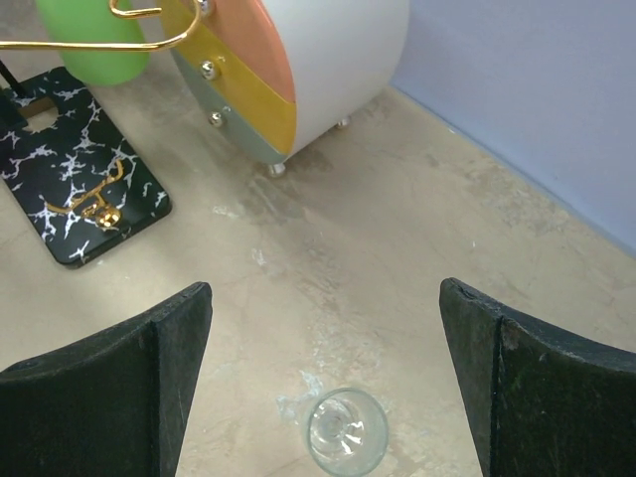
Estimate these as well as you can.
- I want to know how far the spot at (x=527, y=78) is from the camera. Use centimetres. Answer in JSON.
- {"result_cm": 49.9}
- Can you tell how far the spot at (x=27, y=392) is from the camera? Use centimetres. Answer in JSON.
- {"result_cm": 5.9}
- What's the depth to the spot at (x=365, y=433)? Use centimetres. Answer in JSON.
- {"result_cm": 41.9}
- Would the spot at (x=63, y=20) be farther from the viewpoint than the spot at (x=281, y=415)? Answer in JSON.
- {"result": false}
